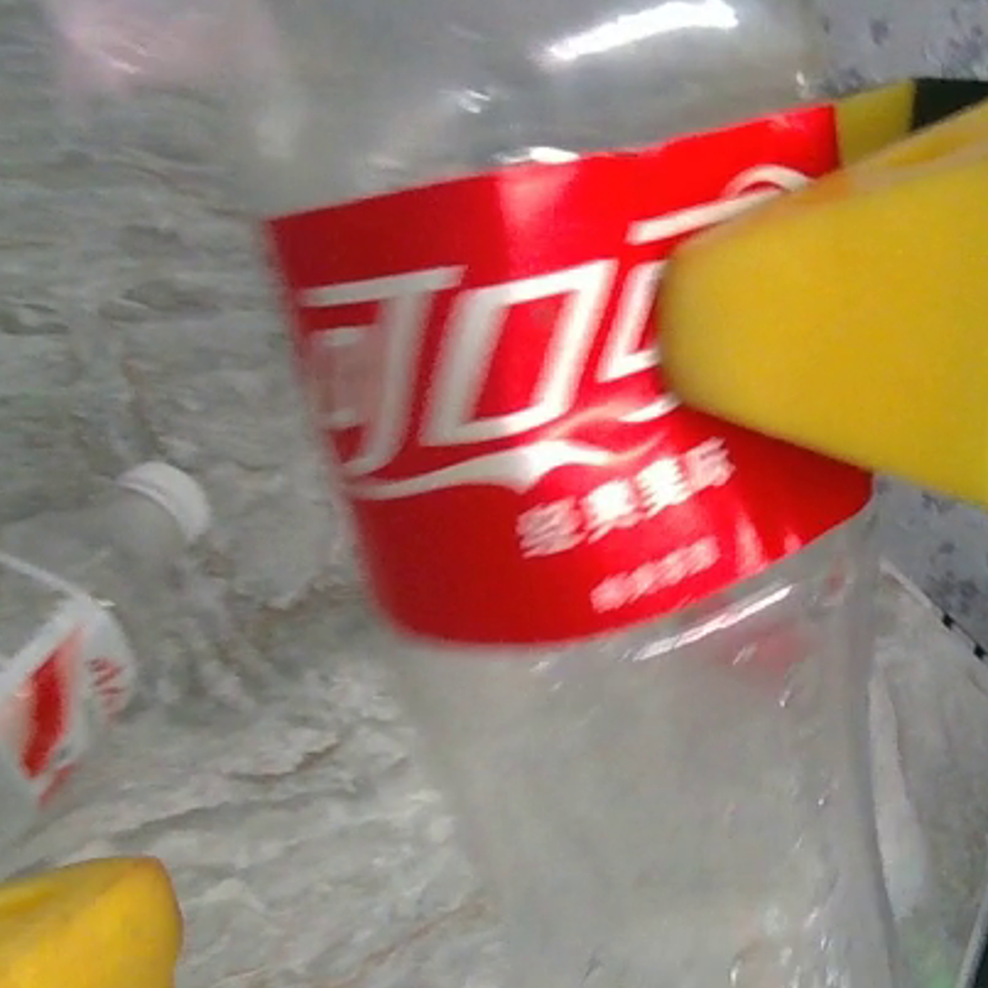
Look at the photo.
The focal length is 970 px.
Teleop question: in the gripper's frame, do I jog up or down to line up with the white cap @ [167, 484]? down
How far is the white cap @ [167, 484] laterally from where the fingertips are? 16.7 cm to the left
